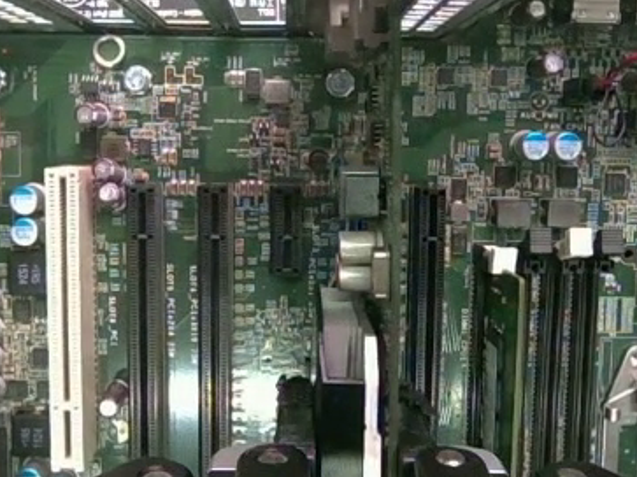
Query: what depth is the spot at pixel [90, 442] at
Tell me briefly.
Result: Its depth is about 203 millimetres.
Query: How far does the green motherboard at [232, 137] lie from the point of view of this shot? Tell me briefly.
Result: 200 millimetres or so.
Query: What's the camera's distance to the spot at pixel [625, 99]? Tell me briefly.
Result: Somewhere near 201 millimetres.
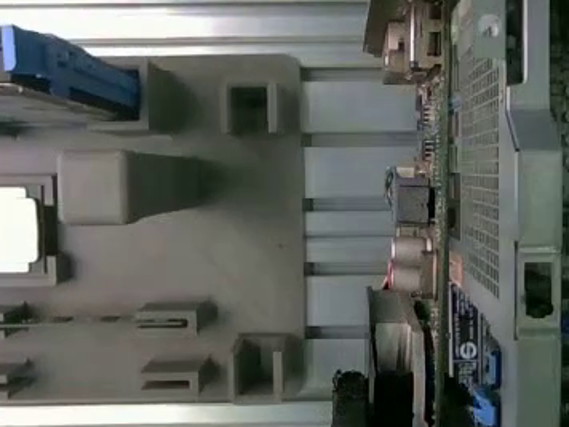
Query: what depth is the gpu at [398, 360] at
Tell me briefly.
Result: Its depth is about 132 millimetres.
Query: How far does the spot at pixel [272, 51] lie from the point of view of this shot? Tell me briefly.
Result: 386 millimetres or so.
Query: What's the camera's distance to the spot at pixel [136, 259]? Tell me briefly.
Result: Somewhere near 398 millimetres.
